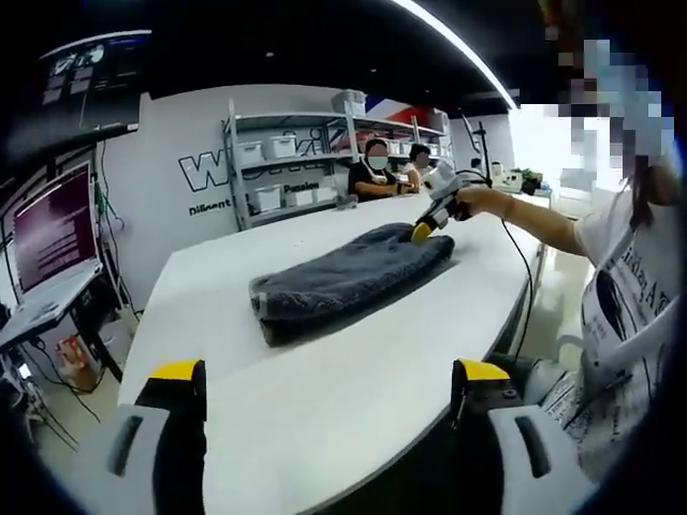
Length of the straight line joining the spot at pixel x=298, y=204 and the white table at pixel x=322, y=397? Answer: 8 ft
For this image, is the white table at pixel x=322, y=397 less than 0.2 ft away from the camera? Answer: no
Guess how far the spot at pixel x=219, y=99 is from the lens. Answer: 7 ft
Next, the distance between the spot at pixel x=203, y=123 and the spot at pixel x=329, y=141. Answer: 6 ft
